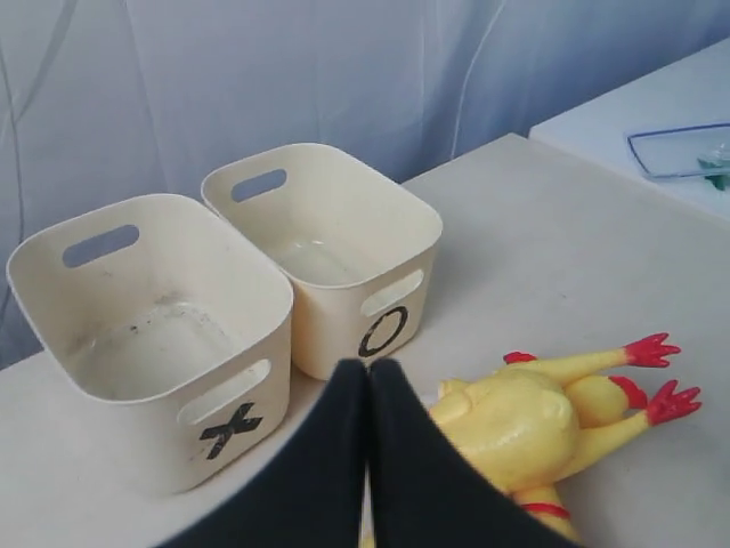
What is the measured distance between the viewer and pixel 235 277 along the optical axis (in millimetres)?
564

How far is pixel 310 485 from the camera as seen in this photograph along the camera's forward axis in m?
0.072

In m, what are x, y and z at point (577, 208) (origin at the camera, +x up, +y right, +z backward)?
(0.061, 0.331, -0.872)

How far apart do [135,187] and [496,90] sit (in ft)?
2.371

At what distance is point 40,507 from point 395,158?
751mm

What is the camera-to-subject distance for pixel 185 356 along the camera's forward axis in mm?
599

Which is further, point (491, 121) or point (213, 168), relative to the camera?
point (491, 121)

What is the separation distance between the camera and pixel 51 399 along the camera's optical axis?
55.3cm

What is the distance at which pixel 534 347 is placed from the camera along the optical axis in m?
0.634

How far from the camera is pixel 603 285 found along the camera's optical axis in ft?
2.373

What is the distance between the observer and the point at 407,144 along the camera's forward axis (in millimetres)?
1033

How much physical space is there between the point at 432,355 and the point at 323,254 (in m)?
0.213

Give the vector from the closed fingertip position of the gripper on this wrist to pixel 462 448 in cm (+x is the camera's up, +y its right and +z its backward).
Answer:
(-11.2, 6.9, -28.5)

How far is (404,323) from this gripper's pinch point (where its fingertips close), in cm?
47.1

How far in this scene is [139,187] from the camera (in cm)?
72.6

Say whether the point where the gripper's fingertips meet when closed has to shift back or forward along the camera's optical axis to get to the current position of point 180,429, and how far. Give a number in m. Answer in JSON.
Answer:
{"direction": "forward", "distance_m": 0.305}

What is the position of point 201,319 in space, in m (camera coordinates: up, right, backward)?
(-0.081, -0.185, -0.642)

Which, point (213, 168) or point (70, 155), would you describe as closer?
point (70, 155)

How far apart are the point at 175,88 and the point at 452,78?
0.526 m

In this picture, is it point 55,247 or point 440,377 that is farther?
point 440,377

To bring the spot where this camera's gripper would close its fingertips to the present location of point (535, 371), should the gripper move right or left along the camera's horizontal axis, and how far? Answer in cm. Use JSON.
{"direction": "right", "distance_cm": 12.9}

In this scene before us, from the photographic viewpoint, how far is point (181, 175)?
0.755 meters

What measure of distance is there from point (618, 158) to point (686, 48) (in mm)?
783

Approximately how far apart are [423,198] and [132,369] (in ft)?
1.611

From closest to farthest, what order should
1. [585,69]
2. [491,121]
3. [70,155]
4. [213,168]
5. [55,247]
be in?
[55,247]
[70,155]
[213,168]
[491,121]
[585,69]

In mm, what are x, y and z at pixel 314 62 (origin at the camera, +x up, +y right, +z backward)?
(264, -70, -803)

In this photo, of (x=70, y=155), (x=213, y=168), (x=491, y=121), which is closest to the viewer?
(x=70, y=155)
